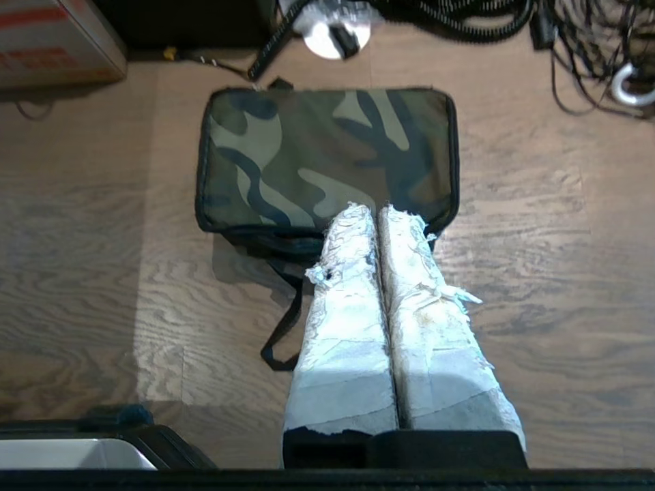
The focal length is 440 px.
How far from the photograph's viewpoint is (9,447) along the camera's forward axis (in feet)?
1.332

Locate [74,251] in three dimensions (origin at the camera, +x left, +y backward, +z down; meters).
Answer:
(0.411, -0.720, 0.010)

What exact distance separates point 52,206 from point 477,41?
0.771 metres

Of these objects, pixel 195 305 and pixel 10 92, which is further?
pixel 10 92

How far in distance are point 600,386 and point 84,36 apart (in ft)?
3.000

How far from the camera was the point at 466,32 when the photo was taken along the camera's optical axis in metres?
0.740

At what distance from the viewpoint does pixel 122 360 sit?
671 mm

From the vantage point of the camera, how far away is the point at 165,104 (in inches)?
30.29

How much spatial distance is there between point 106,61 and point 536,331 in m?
0.802

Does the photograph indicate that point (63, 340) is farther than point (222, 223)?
Yes

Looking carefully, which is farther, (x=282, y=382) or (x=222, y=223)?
(x=282, y=382)

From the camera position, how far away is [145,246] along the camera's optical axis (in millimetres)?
712

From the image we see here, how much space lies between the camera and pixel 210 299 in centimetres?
68.2

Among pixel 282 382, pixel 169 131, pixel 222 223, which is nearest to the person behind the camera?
pixel 222 223

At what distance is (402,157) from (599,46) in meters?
0.464

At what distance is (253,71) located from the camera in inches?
29.91

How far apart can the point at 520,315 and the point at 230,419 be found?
449 mm

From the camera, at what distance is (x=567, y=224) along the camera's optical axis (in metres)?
0.660

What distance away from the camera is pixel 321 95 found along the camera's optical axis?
21.78 inches

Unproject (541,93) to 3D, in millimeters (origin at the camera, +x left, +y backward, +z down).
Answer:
(-352, -713, -249)

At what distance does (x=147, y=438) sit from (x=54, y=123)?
618 millimetres

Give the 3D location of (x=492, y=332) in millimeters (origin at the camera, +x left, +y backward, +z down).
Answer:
(-240, -633, 127)

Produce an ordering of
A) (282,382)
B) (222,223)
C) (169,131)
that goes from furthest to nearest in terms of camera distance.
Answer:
(169,131)
(282,382)
(222,223)
